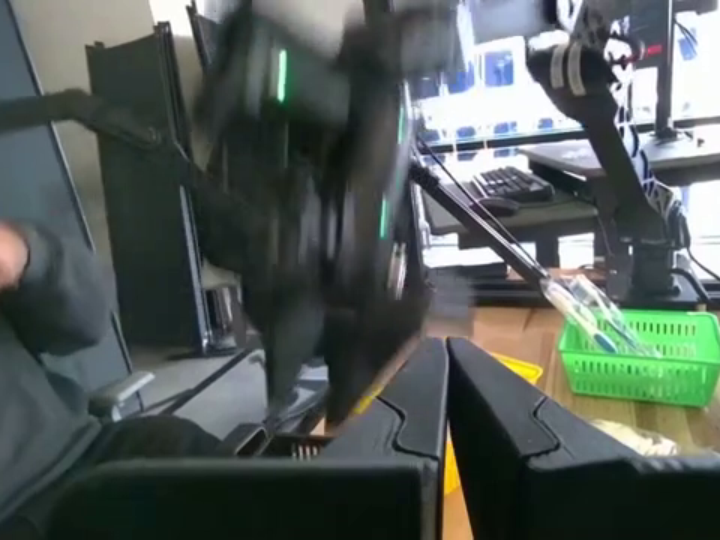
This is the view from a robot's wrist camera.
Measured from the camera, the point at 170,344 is 295.7 cm away.
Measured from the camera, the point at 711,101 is 283.5 cm away.
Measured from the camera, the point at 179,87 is 272.8 cm away.
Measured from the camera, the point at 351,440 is 6.2 cm away.
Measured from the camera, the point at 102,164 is 285.3 cm away.
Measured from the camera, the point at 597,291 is 54.9 cm away.
